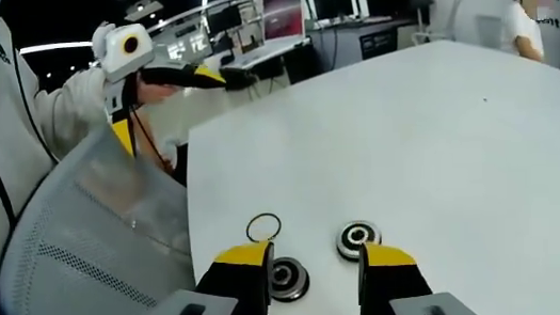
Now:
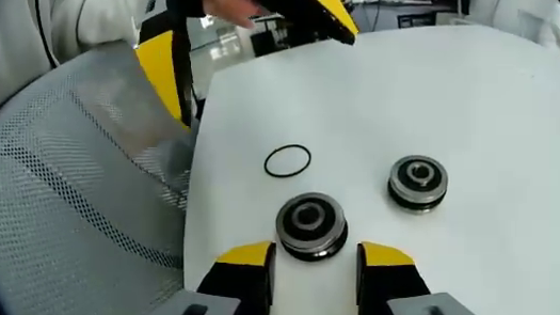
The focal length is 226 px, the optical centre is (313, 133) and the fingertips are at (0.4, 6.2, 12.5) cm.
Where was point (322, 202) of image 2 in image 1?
[290, 264]
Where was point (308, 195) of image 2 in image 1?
[280, 259]
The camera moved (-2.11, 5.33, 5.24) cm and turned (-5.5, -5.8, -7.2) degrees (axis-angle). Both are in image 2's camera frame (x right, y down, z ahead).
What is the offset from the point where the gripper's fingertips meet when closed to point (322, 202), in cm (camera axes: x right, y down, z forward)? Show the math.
In image 1: (290, 264)
Lens distortion: too large to triangulate
Estimated depth ≈ 13.4 cm
Right of the camera = (x - centre x) * depth / focal length = (322 - 313) * 13.4 / 226 = 0.5 cm
Down from the camera = (y - centre y) * depth / focal length = (202 - 133) * 13.4 / 226 = 4.1 cm
Offset = (right, down, depth) - fingertips = (0.5, 4.1, 13.4) - (0.4, 6.2, 12.5) = (0.1, -2.1, 0.9) cm
Between the fingers? no
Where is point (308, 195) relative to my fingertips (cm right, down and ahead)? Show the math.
In image 1: (280, 259)
Lens distortion: too large to triangulate
Estimated depth ≈ 14.0 cm
Right of the camera = (x - centre x) * depth / focal length = (308 - 313) * 14.0 / 226 = -0.3 cm
Down from the camera = (y - centre y) * depth / focal length = (195 - 133) * 14.0 / 226 = 3.8 cm
Offset = (right, down, depth) - fingertips = (-0.3, 3.8, 14.0) - (0.4, 6.2, 12.5) = (-0.7, -2.4, 1.5) cm
Between the fingers? no
